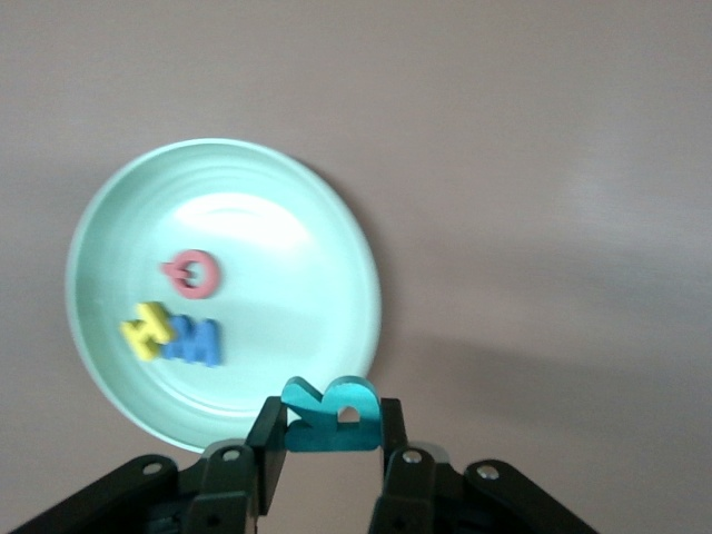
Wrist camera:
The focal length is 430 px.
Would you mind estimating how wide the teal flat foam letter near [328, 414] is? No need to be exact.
3 centimetres
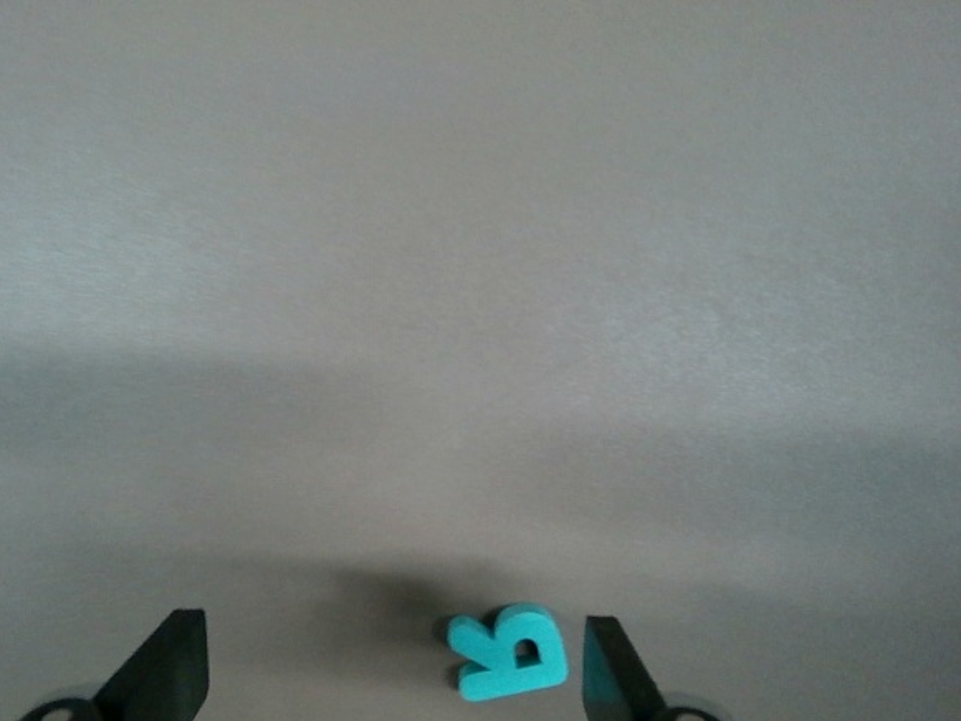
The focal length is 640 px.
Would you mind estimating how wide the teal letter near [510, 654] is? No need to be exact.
3 centimetres
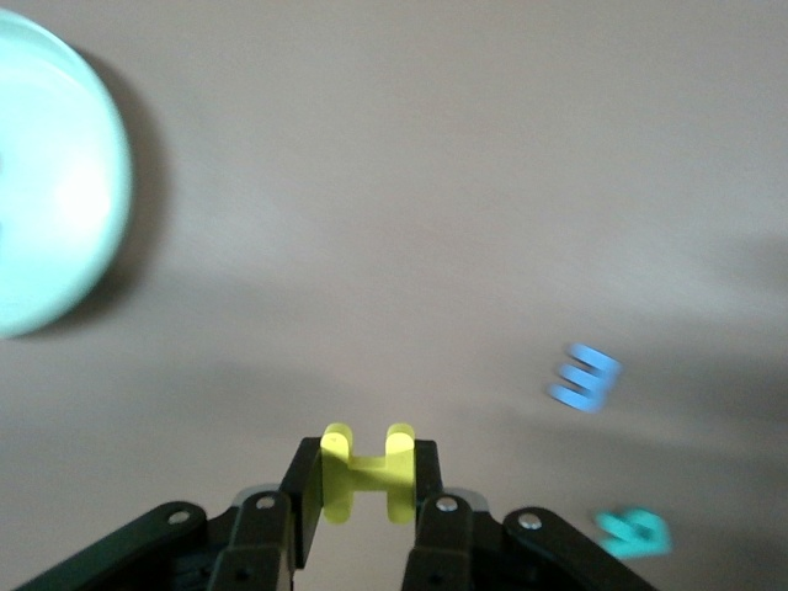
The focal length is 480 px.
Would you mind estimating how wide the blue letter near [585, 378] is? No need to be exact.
3 centimetres
